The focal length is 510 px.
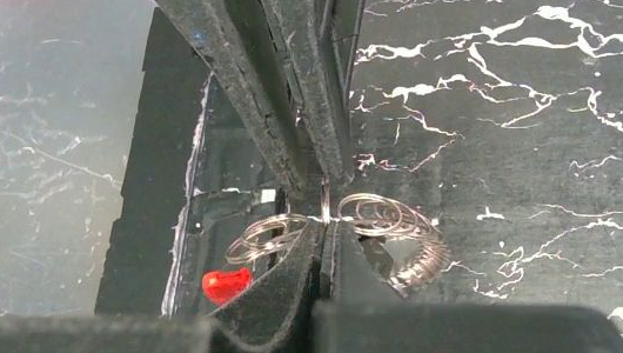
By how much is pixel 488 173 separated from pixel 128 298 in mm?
251

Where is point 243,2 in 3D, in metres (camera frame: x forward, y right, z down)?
(0.132, -0.017, -0.045)

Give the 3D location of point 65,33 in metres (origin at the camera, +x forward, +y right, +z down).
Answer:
(0.458, -0.213, -0.125)

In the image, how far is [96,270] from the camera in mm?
364

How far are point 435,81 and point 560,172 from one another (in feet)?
0.343

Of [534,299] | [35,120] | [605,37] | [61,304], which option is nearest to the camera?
[534,299]

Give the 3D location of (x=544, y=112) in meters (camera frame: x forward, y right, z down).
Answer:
(0.326, 0.155, -0.043)

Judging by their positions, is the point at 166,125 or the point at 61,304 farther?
the point at 166,125

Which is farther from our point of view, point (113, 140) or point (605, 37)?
point (113, 140)

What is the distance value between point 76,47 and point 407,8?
11.07 inches

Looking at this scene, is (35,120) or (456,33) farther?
(35,120)

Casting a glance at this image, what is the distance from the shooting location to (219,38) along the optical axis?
0.120 m

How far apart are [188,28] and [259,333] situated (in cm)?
7.7

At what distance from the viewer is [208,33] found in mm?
120

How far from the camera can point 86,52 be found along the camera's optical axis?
1.457 ft

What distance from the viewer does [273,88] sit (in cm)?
13.3

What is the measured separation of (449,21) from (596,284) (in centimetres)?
20.7

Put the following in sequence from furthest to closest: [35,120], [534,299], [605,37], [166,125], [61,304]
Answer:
[35,120], [166,125], [61,304], [605,37], [534,299]

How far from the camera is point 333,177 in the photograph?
0.138 metres

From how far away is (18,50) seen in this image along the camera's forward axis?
1.527 ft

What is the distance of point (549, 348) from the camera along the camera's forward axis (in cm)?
3.1

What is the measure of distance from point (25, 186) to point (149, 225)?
0.117 meters

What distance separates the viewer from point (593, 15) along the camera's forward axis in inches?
13.50
